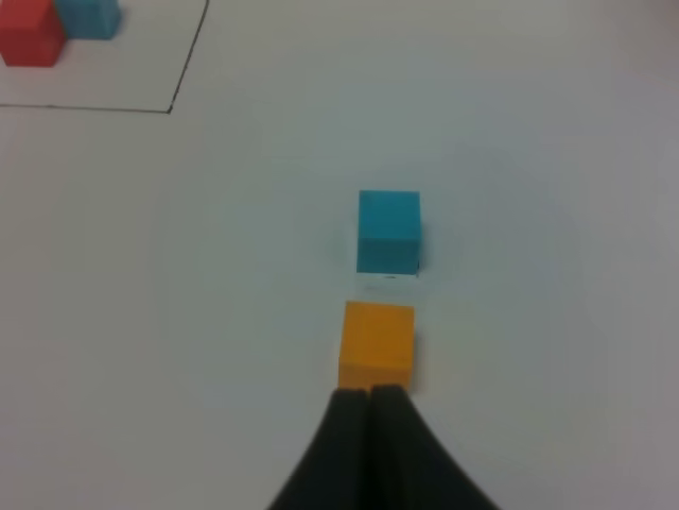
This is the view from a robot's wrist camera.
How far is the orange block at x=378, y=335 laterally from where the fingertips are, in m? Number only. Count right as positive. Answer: +0.025
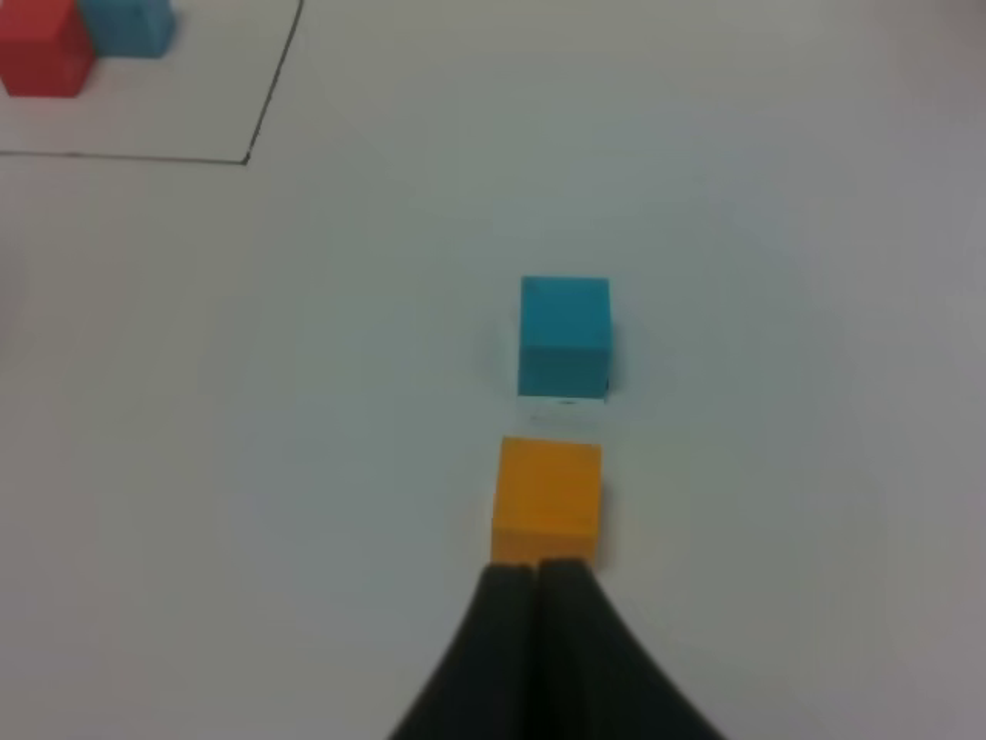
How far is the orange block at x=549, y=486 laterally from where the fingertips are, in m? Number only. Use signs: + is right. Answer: +0.025
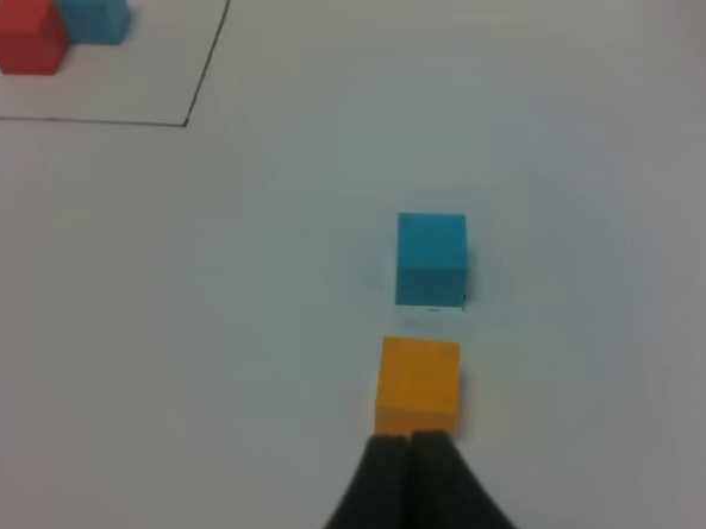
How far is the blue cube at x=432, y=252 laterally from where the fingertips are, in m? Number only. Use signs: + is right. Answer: +0.037
